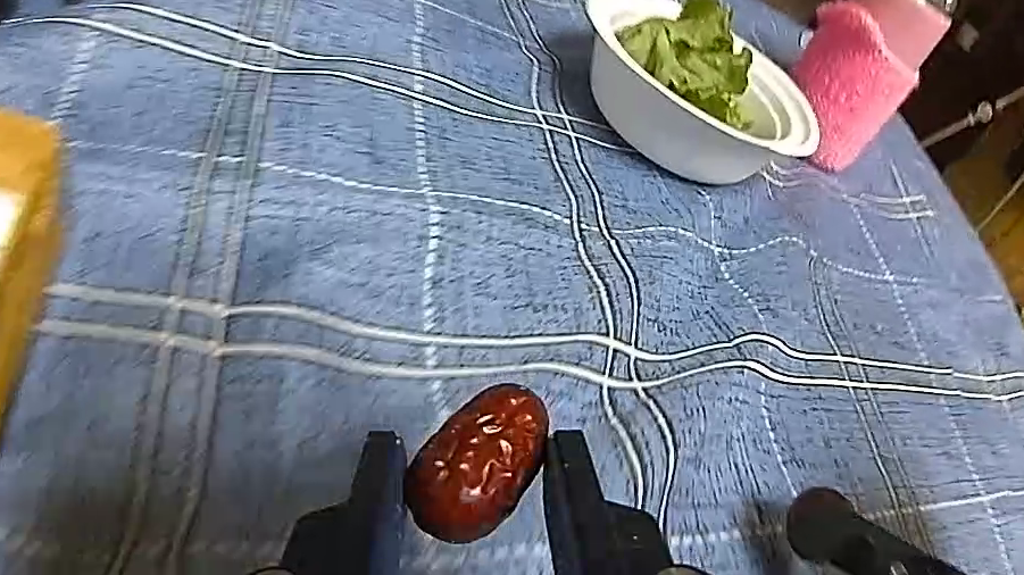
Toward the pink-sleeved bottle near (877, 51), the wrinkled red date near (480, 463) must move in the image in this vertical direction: up.
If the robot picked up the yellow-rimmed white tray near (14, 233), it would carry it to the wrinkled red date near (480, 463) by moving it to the right in the frame.
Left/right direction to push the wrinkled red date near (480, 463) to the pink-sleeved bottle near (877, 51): right.
